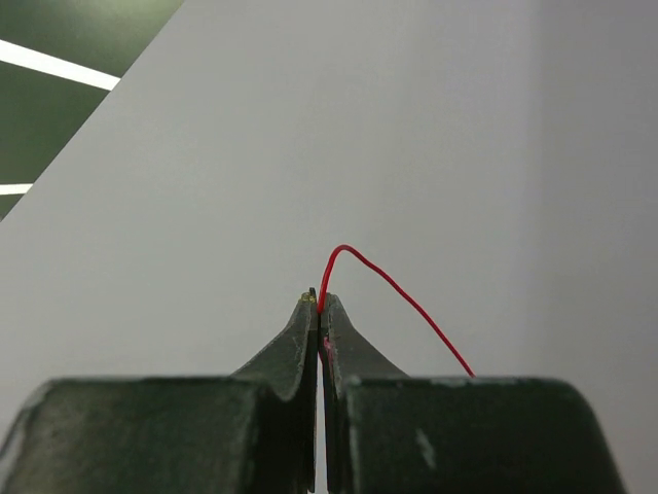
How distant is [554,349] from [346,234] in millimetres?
222

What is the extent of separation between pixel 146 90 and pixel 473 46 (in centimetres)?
30.8

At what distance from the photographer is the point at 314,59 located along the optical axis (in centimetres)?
35.8

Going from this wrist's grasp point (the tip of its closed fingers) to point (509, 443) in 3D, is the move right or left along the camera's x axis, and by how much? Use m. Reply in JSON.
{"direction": "right", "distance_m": 0.016}

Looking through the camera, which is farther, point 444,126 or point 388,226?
point 388,226

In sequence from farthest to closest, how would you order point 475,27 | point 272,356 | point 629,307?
point 629,307, point 475,27, point 272,356

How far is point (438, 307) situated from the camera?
388 mm

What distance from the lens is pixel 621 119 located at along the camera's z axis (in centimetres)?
32.1

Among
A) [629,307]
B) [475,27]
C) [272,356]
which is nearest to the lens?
[272,356]

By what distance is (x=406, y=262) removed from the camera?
38.5 centimetres

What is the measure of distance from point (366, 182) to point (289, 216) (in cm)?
8.3

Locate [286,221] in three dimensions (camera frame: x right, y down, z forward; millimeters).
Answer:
(-41, -26, 400)

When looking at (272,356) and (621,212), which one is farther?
(621,212)

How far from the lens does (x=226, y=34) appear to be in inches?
14.42

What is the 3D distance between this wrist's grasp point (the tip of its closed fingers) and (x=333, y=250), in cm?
24.5

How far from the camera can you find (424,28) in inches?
13.15

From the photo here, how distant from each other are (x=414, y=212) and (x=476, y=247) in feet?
0.21

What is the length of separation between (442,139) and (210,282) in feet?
0.91

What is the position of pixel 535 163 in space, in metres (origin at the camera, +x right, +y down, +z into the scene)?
(0.178, -0.073, 0.342)

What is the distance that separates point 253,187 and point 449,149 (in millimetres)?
189

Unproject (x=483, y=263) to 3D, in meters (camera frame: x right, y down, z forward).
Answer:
(0.145, 0.015, 0.370)

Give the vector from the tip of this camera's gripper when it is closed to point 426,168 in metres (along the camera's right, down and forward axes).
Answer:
(0.091, -0.092, 0.212)

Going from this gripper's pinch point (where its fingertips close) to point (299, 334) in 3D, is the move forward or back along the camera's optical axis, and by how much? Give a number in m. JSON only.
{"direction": "back", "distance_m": 0.047}

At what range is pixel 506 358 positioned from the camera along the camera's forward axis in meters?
0.38

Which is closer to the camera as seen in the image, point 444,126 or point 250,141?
point 444,126

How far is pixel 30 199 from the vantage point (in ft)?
1.49

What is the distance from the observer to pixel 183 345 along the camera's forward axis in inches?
18.11
